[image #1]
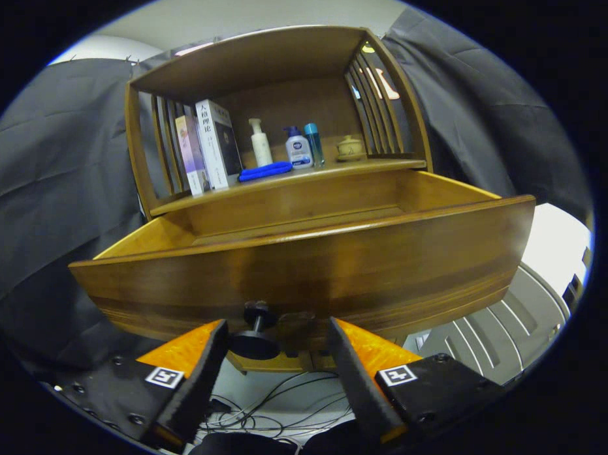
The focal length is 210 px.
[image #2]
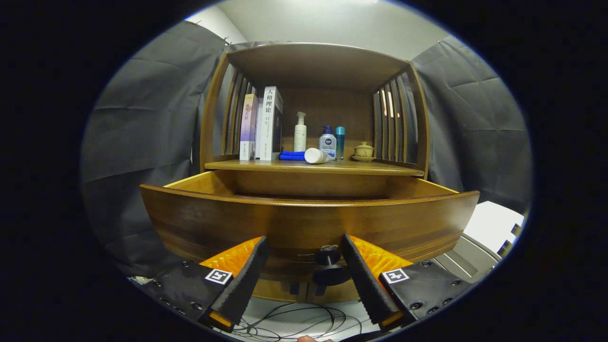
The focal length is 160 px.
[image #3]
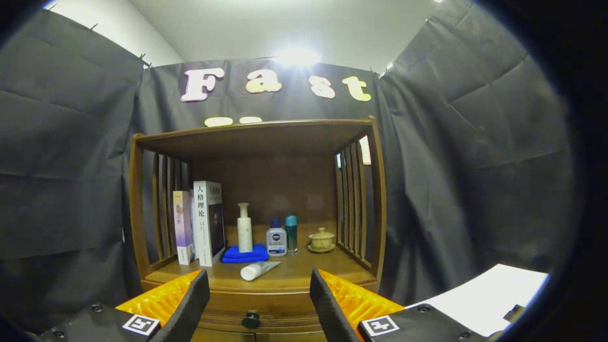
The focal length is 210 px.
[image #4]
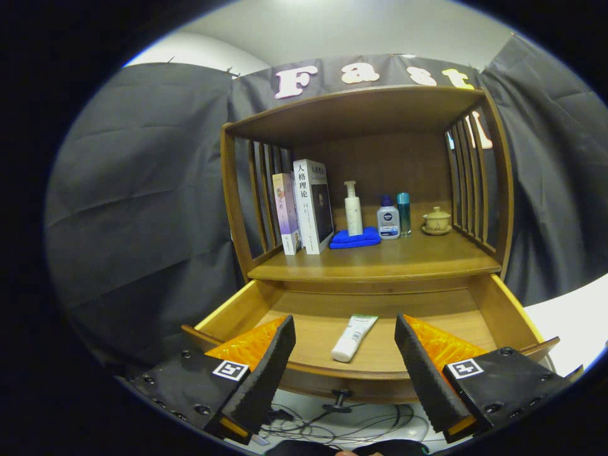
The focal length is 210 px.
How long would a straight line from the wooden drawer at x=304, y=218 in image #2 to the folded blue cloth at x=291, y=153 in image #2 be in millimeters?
370 mm
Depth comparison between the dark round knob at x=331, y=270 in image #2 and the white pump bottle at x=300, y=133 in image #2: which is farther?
the white pump bottle
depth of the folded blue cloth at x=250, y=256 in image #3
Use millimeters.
538 mm
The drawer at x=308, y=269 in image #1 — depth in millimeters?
141 mm
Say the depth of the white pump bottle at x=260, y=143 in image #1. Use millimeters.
531 mm
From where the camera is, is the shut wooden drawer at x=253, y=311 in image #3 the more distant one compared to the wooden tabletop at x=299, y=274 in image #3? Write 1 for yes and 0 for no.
0
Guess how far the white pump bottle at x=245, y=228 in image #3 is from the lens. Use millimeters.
602 mm
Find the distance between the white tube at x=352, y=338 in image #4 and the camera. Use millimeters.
284 mm
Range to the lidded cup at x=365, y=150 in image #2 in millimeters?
528 mm
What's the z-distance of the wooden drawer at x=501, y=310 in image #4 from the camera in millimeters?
185 mm
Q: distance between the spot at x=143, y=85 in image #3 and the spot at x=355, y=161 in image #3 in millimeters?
1423 mm
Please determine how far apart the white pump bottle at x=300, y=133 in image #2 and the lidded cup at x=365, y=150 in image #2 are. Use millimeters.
243 mm
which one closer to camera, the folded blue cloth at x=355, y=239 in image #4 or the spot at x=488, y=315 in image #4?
the spot at x=488, y=315 in image #4
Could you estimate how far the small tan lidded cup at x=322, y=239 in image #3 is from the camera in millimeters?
613 mm
